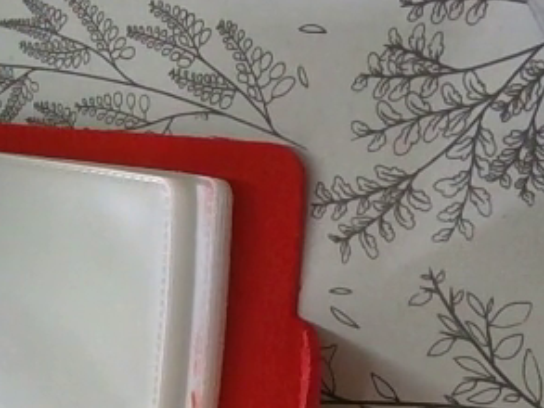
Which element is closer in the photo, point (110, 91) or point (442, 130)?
point (442, 130)

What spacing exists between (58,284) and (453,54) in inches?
3.22

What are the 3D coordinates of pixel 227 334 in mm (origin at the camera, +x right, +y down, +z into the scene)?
(-8, 23, 127)

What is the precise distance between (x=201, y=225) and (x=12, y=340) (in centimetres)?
4.9

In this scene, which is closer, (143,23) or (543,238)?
(543,238)

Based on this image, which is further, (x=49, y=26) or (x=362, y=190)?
(x=49, y=26)

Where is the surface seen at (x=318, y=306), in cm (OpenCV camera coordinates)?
(0.8, 1.8, 12.2)

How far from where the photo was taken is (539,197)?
0.107 meters

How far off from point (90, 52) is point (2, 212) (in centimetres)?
3.6

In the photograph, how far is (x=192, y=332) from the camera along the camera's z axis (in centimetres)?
12.4

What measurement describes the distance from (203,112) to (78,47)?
33 mm

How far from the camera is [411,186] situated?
0.116 m

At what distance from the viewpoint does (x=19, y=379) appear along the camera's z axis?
0.141 m

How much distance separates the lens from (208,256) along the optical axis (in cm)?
12.3

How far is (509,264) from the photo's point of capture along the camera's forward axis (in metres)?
0.109

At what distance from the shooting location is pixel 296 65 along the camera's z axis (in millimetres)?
126

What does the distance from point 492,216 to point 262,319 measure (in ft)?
0.138

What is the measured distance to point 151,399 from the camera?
0.126m

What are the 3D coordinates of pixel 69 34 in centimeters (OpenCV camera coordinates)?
(-4.0, -3.4, 14.9)

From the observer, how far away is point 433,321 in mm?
113

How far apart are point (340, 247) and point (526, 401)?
3.8 centimetres
